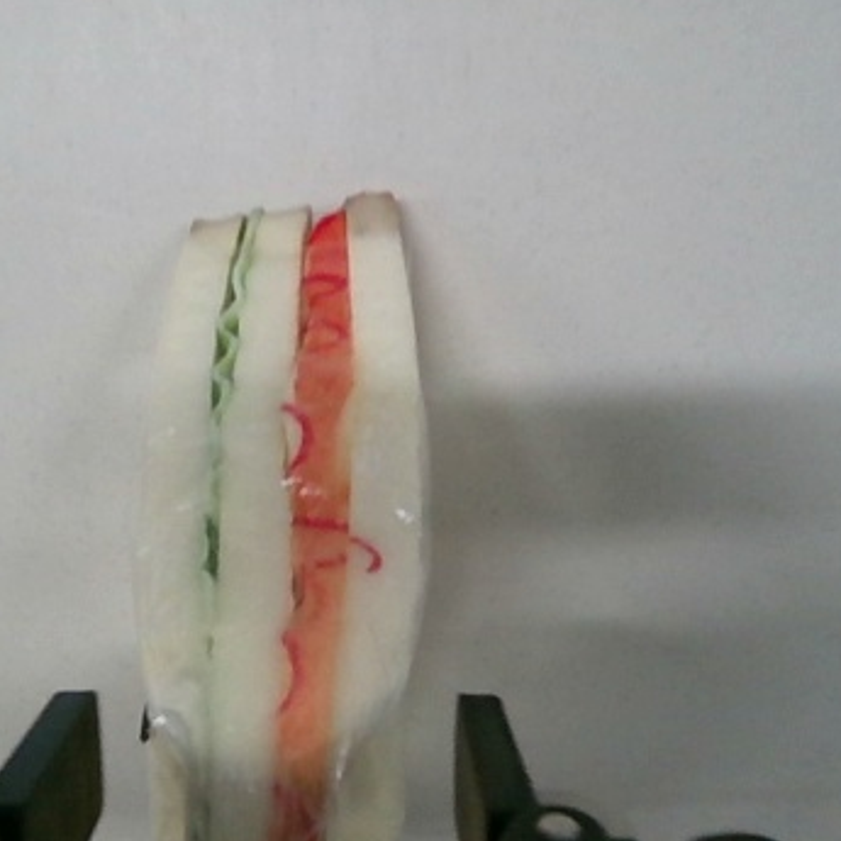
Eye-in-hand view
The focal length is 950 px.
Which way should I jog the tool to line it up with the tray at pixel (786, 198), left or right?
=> right
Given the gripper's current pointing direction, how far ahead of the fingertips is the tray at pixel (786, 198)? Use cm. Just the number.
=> 5.7
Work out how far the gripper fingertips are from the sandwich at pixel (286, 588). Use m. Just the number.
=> 0.029
